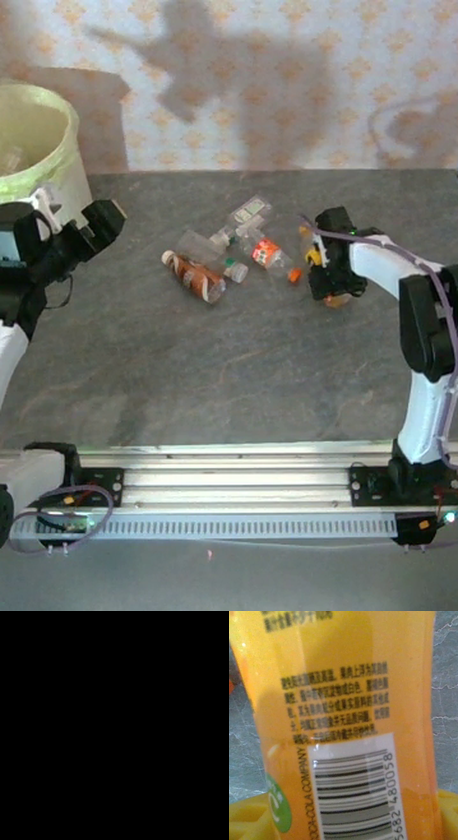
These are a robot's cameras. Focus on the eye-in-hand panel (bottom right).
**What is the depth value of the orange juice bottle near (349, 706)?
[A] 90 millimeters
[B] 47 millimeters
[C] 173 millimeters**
B

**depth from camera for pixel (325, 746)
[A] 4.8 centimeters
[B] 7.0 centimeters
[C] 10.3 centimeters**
A

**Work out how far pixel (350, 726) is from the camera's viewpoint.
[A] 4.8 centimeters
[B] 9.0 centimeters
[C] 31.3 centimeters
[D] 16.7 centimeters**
A

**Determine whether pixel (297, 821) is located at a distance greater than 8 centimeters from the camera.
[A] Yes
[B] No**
B

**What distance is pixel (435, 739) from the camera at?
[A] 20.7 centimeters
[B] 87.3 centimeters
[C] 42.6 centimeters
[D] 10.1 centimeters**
D

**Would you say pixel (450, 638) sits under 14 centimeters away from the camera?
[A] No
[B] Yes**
B

